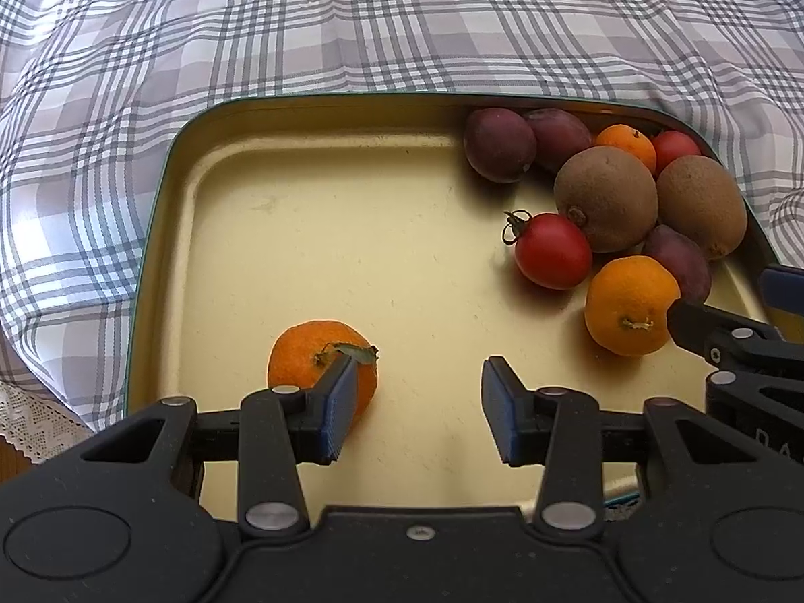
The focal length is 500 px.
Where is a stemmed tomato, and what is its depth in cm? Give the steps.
Pixel: (552, 249)
Opposite edges: (535, 285), (573, 223)
Apparent size = sqrt((573 - 535)**2 + (285 - 223)**2) = 73 px
Actual size ~ 3.4 cm
Depth = focal length * actual size / apparent size = 500 * 3.4 / 73 = 23.3 cm
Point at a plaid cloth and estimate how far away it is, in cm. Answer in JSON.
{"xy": [484, 14], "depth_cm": 32.4}
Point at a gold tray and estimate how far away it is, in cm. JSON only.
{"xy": [310, 229], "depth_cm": 25.2}
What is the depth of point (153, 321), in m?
0.20
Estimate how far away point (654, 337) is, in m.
0.20
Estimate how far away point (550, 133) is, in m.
0.26
